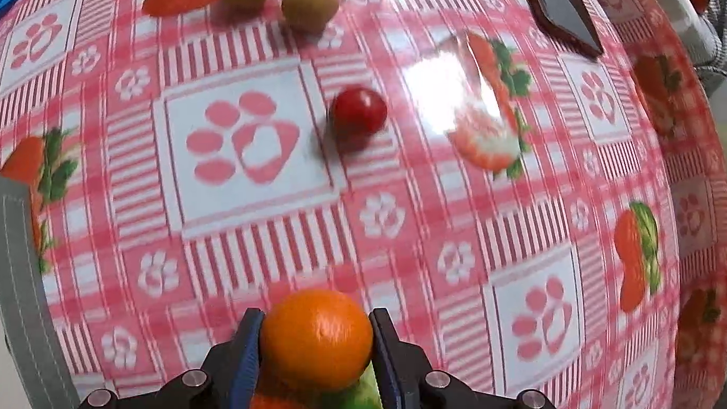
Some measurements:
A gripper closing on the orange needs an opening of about 4cm.
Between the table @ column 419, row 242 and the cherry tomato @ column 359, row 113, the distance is 6cm.
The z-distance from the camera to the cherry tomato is 12cm.
